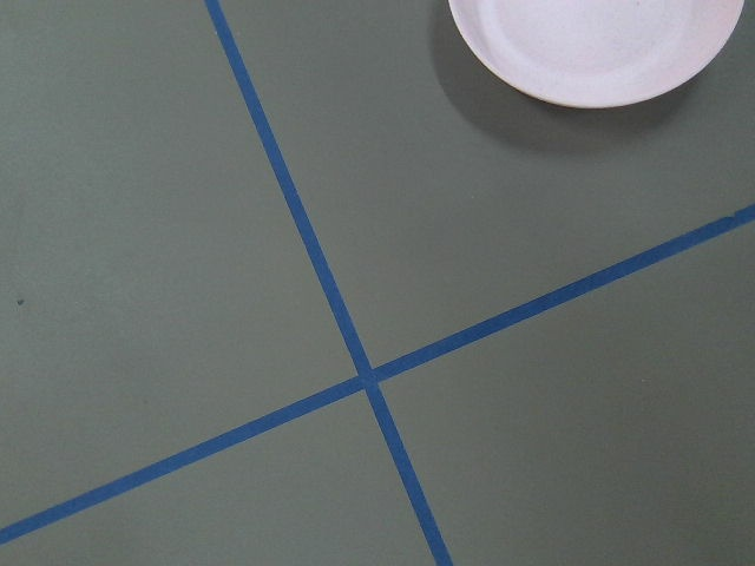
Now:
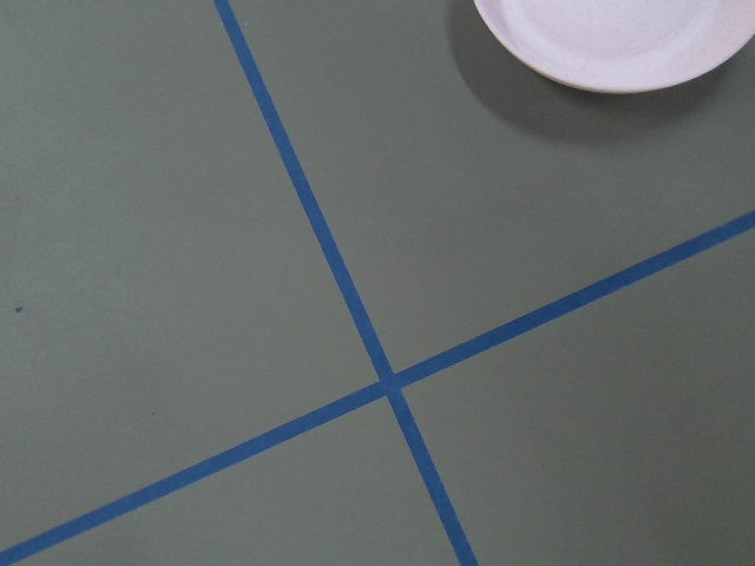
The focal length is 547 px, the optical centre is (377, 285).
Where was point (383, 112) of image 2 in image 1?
[367, 121]
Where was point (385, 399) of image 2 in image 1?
[363, 392]
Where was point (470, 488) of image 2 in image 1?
[440, 477]
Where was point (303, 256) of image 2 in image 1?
[289, 256]
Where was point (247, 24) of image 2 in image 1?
[239, 33]
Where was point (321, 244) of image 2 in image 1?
[306, 245]
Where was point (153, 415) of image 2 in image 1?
[146, 404]
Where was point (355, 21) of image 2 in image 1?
[342, 33]
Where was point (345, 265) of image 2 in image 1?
[328, 266]
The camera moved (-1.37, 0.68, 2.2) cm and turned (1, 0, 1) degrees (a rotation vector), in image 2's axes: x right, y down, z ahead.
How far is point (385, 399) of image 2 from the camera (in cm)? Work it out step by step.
In image 1: (363, 392)
Lens distortion: small
Without the rotation = (363, 392) rotated by (-1, 0, -1) degrees = (365, 402)
Shift in x = 365 - 385 = -20 px
Pixels from centre = 365 - 377 = -12 px
Depth = (focal length * move right - pixels from centre * move ahead) / shift = (547 * (-1.37) - (-12) * 2.2) / (-20) = (-749.39 - (-26.4)) / (-20) = -722.99 / (-20) = 36.1 cm
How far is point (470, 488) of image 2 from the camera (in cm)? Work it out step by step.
In image 1: (440, 477)
Lens distortion: small
Without the rotation = (440, 477) rotated by (-1, 0, -1) degrees = (444, 487)
Shift in x = 444 - 470 = -26 px
Pixels from centre = 444 - 377 = 67 px
Depth = (focal length * move right - pixels from centre * move ahead) / shift = (547 * (-1.37) - 67 * 2.2) / (-26) = (-749.39 - 147.4) / (-26) = -896.79 / (-26) = 34.5 cm
